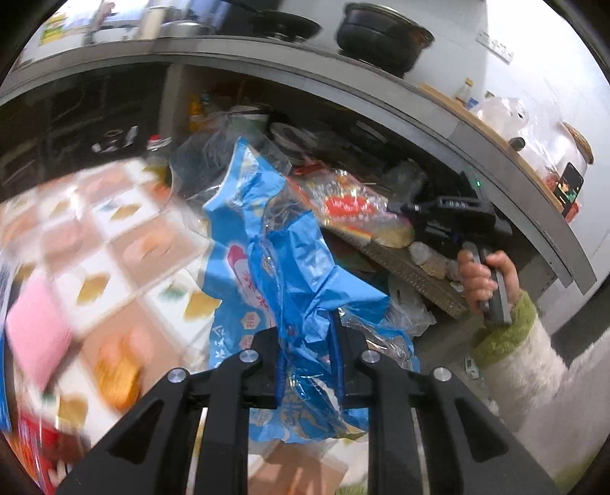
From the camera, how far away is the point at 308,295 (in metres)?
0.116

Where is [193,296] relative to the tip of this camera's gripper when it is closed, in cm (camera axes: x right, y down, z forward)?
(-11.8, 0.8, 9.6)

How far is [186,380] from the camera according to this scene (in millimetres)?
67

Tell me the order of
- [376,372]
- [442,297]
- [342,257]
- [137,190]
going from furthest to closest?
[342,257] → [442,297] → [137,190] → [376,372]

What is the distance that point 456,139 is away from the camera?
0.355 metres

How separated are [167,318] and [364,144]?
87.8 cm

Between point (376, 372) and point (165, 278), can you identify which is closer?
point (376, 372)

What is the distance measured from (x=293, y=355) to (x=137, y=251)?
0.244 meters

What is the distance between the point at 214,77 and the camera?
2.433ft

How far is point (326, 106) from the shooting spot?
2.773 ft

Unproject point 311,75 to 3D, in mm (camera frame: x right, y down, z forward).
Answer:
(16, -423, 425)

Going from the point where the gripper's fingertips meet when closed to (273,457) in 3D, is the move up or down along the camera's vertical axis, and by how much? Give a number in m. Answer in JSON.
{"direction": "down", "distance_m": 0.132}

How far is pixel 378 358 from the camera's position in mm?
78

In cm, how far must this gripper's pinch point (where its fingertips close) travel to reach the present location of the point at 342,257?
80.3

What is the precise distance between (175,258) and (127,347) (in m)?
0.124

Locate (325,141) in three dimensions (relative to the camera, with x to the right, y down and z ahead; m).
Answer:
(0.080, -0.441, 0.821)

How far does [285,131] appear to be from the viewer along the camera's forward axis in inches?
30.58

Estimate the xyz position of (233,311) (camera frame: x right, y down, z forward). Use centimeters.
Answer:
(-4.0, 3.1, 12.6)

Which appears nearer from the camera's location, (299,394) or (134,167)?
(299,394)

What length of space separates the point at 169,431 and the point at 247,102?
109.6cm

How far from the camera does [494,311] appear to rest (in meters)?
0.214

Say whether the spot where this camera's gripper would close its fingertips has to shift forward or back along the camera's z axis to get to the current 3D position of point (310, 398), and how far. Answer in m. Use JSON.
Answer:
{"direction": "back", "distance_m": 0.028}

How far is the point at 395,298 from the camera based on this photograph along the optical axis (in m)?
0.830

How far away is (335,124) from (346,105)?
0.414 metres

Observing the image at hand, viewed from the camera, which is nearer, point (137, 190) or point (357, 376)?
point (357, 376)

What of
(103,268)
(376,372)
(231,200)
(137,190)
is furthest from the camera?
(137,190)

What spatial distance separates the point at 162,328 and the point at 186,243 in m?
0.120
